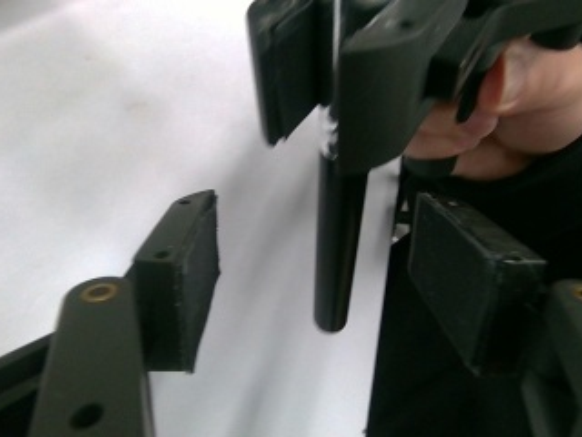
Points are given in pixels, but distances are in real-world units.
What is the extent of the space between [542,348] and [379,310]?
207 millimetres

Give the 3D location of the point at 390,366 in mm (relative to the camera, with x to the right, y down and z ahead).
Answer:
(64, 96, 258)

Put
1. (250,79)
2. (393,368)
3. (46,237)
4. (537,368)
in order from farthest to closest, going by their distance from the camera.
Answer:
1. (250,79)
2. (393,368)
3. (46,237)
4. (537,368)

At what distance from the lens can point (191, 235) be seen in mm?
83

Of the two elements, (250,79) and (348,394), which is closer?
(348,394)

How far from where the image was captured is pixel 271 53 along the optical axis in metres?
0.069

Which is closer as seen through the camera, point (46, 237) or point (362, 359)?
point (46, 237)

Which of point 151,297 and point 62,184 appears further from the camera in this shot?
point 62,184

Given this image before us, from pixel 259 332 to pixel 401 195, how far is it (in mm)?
211

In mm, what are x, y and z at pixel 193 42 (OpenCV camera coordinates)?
(-65, -117, 260)

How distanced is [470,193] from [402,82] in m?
0.170

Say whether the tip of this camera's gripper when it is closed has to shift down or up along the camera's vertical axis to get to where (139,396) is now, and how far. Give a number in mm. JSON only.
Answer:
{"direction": "down", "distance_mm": 20}

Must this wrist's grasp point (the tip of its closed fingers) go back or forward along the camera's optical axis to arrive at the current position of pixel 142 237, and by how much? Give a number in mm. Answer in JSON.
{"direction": "forward", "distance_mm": 69}

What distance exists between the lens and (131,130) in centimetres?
20.1

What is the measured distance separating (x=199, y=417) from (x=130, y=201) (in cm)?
10.1

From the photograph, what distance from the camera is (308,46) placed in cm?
8.0

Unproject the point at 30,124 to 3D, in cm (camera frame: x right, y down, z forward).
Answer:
(-11.4, -4.1, 16.8)

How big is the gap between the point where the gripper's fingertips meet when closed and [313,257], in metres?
0.141

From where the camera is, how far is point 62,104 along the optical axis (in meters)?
0.181

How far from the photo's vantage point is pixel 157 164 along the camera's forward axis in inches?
7.96

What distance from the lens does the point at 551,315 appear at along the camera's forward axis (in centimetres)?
6.6

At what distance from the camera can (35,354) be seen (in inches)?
2.54

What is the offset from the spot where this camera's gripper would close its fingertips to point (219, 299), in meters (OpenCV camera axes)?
(-0.041, 0.038, 0.082)

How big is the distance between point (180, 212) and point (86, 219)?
0.097 meters

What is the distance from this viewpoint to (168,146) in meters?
0.212

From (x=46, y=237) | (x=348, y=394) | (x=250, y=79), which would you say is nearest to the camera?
(x=46, y=237)

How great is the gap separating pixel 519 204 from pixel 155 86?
0.207 metres
